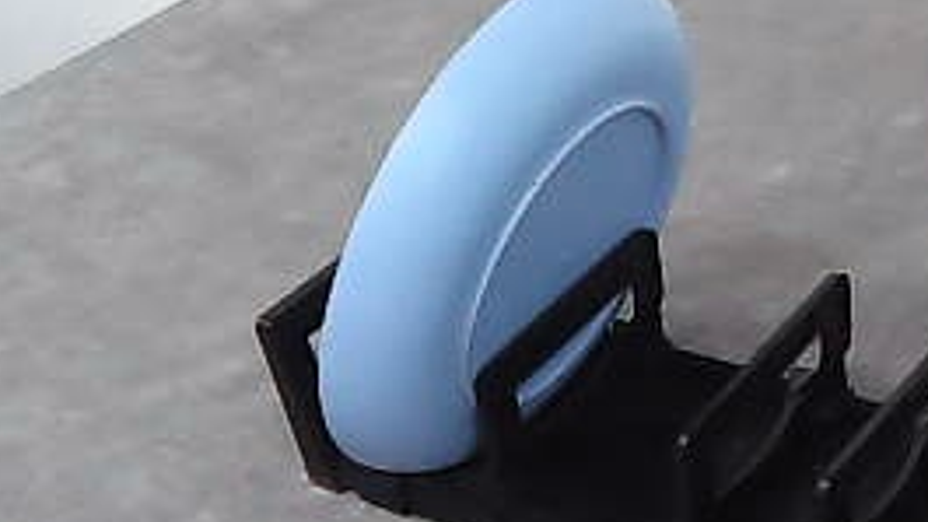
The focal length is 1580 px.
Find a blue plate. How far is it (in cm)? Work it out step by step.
Position in the image: (537, 152)
Edges: (327, 419), (666, 4)
Apparent span = sqrt((666 - 327)^2 + (419 - 4)^2) = 536 px
True span ≈ 18.0 cm
Depth = focal length * true span / apparent span = 1580 * 18.0 / 536 = 53.1 cm
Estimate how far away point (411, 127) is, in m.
0.464
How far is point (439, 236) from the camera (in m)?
0.478
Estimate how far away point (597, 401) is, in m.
0.612
